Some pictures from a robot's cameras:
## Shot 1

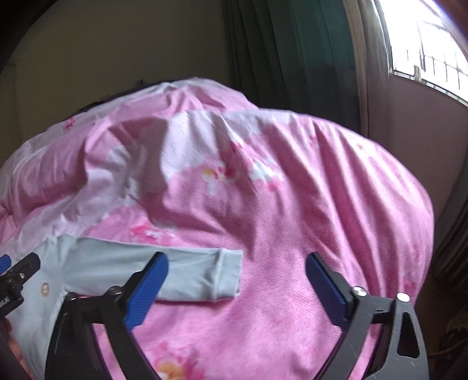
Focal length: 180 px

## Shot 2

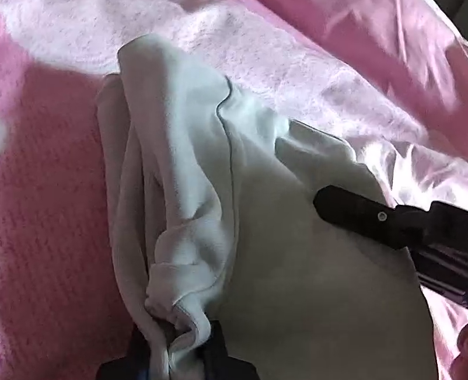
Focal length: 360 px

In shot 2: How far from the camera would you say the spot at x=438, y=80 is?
Around 36.0 cm.
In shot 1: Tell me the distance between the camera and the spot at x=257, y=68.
Around 142.1 cm.
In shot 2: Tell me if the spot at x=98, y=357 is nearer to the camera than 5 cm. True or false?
False.
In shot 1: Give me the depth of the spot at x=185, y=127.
Around 30.1 cm.
